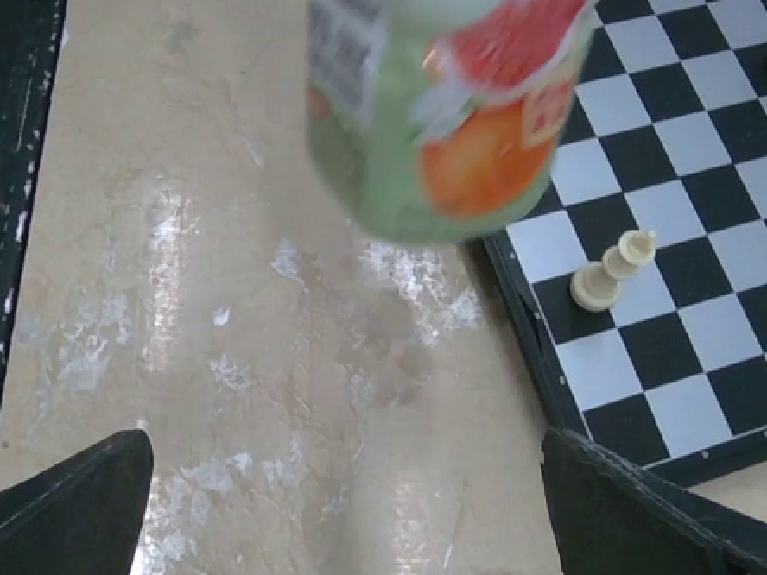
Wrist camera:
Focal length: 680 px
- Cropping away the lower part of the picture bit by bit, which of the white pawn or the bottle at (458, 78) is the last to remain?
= the bottle
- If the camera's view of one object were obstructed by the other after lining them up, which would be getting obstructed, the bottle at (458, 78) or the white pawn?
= the white pawn
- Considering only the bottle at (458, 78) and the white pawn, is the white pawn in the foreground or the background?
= the background
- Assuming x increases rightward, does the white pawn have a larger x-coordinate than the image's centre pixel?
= yes
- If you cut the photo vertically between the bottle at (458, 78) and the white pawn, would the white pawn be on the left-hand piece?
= no
